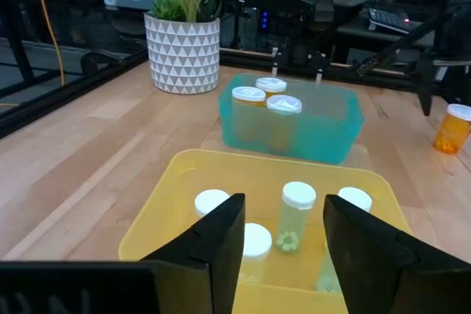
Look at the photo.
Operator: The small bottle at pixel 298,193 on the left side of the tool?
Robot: No.
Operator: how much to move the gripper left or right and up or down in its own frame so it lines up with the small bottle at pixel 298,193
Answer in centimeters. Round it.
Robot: Right by 2 centimeters, down by 5 centimeters.
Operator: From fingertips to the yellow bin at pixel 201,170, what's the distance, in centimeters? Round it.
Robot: 17 centimeters.
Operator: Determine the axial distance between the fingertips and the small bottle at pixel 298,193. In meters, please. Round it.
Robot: 0.11 meters.
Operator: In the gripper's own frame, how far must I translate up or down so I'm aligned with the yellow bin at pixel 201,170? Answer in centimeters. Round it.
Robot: Down by 4 centimeters.
